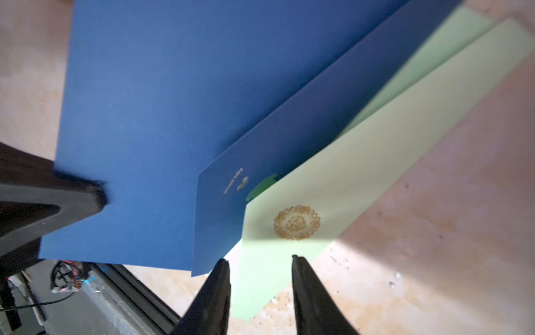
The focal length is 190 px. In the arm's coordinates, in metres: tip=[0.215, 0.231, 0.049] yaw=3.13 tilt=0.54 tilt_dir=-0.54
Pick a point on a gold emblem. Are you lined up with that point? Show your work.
Gold emblem: at (296, 225)
Where the gripper would land: (282, 238)
Offset right in the image ≈ 0.009 m
Offset up in the image ≈ 0.011 m
Image right, in the arm's axes = (cos(yaw), sin(yaw)) = (cos(3.13), sin(3.13)) = (-1.000, 0.012)
Image up, in the arm's axes = (-sin(yaw), cos(yaw)) = (-0.012, -1.000)
Move = offset right × image right + offset up × image up = 0.009 × (-1.000, 0.012) + 0.011 × (-0.012, -1.000) = (-0.009, -0.011) m
Target = tip + move = (0.215, 0.231) + (-0.009, -0.011) = (0.206, 0.220) m
Length of the move = √((-0.009)² + (-0.011)²) = 0.014 m
Lined up (within 0.02 m)? 0.014 < 0.02, so yes
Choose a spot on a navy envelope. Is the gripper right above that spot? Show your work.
Navy envelope: at (181, 72)
Where the gripper would land: (282, 238)
Offset right in the image ≈ -0.028 m
Offset up in the image ≈ 0.087 m
Image right, in the arm's axes = (cos(yaw), sin(yaw)) = (cos(3.13), sin(3.13)) = (-1.000, 0.012)
Image up, in the arm's axes = (-sin(yaw), cos(yaw)) = (-0.012, -1.000)
Move = offset right × image right + offset up × image up = -0.028 × (-1.000, 0.012) + 0.087 × (-0.012, -1.000) = (0.027, -0.087) m
Target = tip + move = (0.215, 0.231) + (0.027, -0.087) = (0.242, 0.144) m
Length of the move = √(0.027² + (-0.087)²) = 0.091 m
Lined up (within 0.02 m)? 0.091 ≥ 0.02, so no
